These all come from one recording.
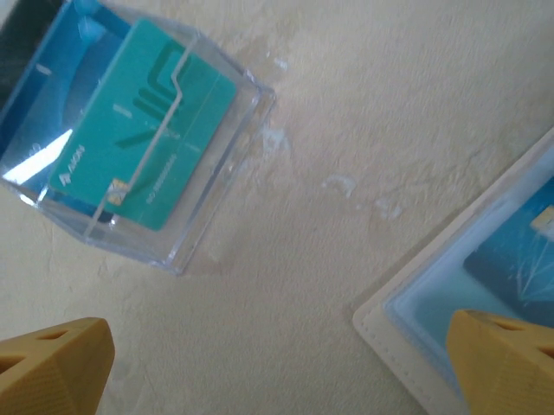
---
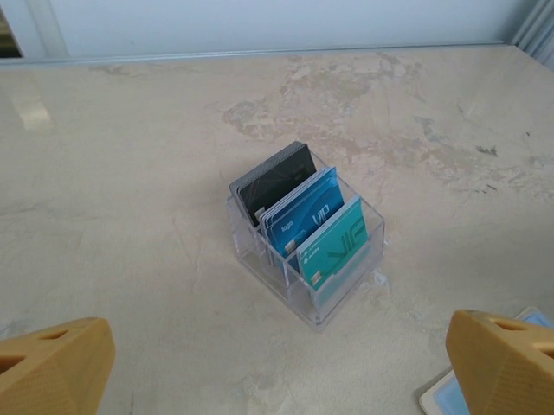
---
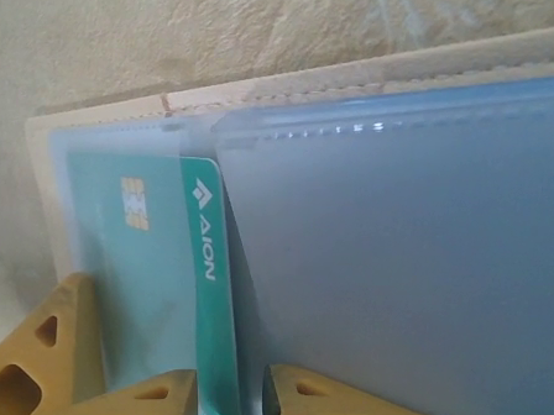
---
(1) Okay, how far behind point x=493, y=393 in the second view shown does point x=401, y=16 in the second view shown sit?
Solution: Approx. 0.60 m.
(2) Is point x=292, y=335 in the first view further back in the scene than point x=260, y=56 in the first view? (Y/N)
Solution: N.
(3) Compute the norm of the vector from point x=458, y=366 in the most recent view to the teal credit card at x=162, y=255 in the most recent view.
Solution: Approx. 0.06 m.
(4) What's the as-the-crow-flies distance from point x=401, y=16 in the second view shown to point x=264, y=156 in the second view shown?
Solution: Approx. 0.50 m.
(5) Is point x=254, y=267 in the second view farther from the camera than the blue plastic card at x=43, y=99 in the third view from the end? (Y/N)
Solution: Y.
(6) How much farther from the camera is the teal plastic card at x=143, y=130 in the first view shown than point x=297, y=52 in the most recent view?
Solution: 0.09 m.
